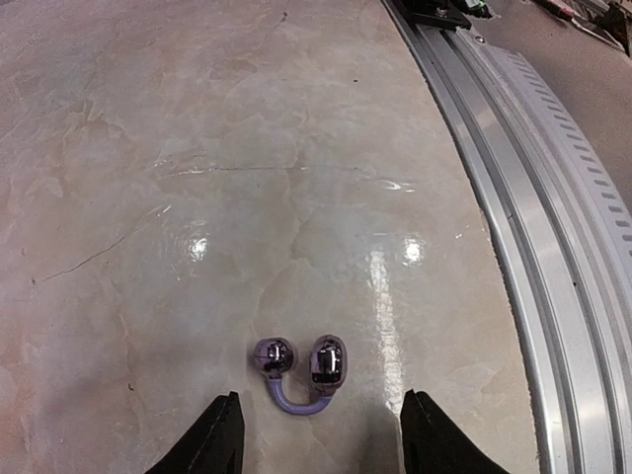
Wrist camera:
Query: If the silvery-purple earbud at (328, 364) slides right in the image, does the sideways gap between it and the metal rail at (552, 247) get smaller?
A: no
B: yes
Result: B
Query: Suppose both were swapped for identical balls at the same spots. Which ball would appear tinier, the metal rail at (552, 247) or the silvery-purple earbud at (328, 364)?
A: the silvery-purple earbud
B: the metal rail
Result: B
Query: After spinning the image a full circle, would the metal rail at (552, 247) lie left or right of centre?
A: right
B: left
Result: A
Query: After exchanging the positions of the silvery-purple earbud at (328, 364) and the metal rail at (552, 247), would the camera see the metal rail at (552, 247) as the nearer of the two?
A: no
B: yes
Result: B
